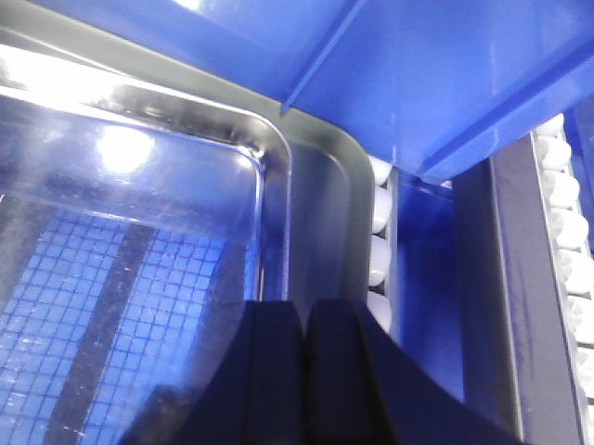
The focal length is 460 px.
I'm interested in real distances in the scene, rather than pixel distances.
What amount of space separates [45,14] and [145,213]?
11.3 centimetres

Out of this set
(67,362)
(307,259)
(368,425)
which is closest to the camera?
(368,425)

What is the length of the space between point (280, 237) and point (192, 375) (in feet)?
0.249

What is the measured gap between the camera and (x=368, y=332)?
9.5cm

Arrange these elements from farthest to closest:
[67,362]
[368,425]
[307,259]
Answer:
[307,259] > [67,362] > [368,425]

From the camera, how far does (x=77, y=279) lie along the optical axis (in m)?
0.215

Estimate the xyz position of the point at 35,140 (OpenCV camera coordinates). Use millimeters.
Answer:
(-125, -32, 223)

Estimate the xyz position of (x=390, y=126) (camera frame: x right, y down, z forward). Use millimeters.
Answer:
(55, -47, 267)

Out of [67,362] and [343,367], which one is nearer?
[343,367]

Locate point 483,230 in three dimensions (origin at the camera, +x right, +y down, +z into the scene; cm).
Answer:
(11.4, 1.4, 28.2)

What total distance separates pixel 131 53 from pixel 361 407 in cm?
22.7

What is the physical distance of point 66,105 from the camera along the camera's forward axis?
23.7 centimetres

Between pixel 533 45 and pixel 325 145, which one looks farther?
pixel 325 145

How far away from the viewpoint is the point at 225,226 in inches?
9.44

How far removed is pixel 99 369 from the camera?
0.207m

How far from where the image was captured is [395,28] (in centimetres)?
21.1

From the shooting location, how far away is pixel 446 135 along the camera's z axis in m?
0.266

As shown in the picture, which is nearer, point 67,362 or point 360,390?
point 360,390

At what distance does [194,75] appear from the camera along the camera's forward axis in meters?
0.254

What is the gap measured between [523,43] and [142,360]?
22.5 cm

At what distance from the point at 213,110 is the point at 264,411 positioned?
0.638 ft

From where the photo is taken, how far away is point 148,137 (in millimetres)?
247
